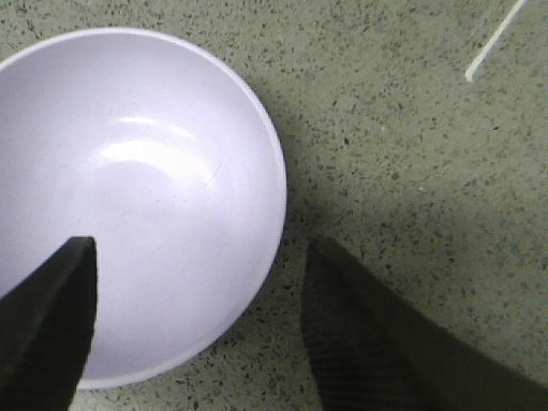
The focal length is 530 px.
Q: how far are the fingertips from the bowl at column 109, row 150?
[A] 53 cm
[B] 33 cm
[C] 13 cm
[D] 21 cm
C

